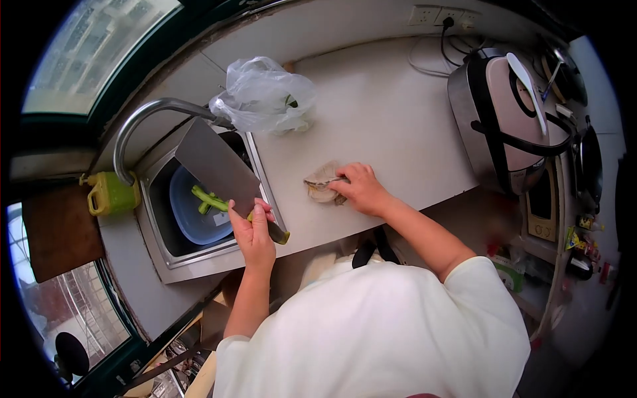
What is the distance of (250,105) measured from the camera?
37.6cm

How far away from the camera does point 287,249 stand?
1.735ft

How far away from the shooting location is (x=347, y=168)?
43.9cm

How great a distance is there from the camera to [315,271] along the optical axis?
18.69 inches

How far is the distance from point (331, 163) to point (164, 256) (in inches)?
26.56

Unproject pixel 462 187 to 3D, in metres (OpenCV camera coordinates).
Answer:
(0.386, -0.044, 0.456)

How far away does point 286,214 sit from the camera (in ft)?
1.684

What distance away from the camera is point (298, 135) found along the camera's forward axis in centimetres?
49.6

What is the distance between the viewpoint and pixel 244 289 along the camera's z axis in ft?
1.010

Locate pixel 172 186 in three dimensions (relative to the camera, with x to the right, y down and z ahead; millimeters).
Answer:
(-573, -67, 632)

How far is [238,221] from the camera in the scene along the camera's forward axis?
0.279 metres

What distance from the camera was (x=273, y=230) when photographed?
0.369 meters

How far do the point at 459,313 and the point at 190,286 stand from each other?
3.208 feet

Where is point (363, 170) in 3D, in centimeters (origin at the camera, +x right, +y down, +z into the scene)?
(9.2, -7.1, 42.9)
